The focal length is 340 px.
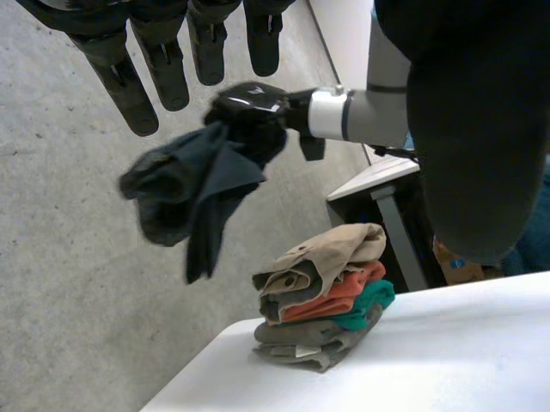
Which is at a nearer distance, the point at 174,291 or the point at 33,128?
the point at 33,128

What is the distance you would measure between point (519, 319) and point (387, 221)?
1.21 meters

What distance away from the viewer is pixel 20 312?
1.871ft

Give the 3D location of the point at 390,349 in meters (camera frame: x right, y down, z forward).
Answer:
(0.185, 0.228, 0.541)

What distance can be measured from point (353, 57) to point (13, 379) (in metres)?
2.62

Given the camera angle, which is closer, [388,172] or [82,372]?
[82,372]

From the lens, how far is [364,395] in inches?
18.39

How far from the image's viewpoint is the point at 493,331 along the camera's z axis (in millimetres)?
487

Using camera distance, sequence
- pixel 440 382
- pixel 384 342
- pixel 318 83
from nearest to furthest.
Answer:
pixel 440 382
pixel 384 342
pixel 318 83

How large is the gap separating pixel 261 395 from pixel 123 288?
379 millimetres

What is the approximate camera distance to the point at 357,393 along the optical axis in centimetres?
47.6

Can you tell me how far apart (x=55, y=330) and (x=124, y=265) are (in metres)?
0.18

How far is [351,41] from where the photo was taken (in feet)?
8.22

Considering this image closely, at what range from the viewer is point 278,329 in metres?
0.66

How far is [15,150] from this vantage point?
2.082ft

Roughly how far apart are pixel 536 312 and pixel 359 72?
2.34 m

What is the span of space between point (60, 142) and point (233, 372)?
0.60 meters

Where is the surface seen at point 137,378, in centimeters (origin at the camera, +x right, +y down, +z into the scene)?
(-28.9, 35.7, 70.1)

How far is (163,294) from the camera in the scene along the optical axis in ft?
2.67

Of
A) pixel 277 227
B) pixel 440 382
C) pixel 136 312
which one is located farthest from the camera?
pixel 277 227

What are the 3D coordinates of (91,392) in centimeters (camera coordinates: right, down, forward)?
(-34.4, 34.3, 62.3)

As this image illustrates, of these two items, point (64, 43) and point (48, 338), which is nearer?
point (48, 338)

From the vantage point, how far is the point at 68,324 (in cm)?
62.5
